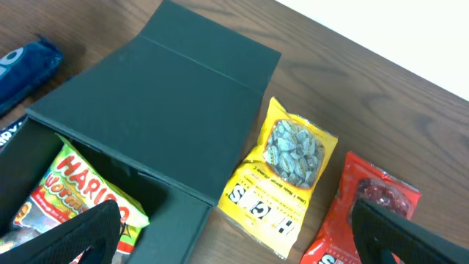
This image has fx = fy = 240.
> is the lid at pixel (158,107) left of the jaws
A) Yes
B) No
A
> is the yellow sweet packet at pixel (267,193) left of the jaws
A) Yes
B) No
B
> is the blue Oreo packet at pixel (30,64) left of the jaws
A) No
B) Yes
B
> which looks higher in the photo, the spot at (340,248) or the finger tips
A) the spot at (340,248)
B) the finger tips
B
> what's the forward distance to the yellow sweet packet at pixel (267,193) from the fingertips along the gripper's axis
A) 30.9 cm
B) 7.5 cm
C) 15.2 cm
C
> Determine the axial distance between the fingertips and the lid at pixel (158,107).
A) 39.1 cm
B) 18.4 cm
B
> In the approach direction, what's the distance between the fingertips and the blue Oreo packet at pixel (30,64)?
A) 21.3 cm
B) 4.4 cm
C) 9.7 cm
A
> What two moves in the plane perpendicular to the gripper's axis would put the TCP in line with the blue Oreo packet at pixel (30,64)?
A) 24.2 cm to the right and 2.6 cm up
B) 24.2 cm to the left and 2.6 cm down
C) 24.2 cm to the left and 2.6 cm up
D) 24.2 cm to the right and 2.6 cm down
C
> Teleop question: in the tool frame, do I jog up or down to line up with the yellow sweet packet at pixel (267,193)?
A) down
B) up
A
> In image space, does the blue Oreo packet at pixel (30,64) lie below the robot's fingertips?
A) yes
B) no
B
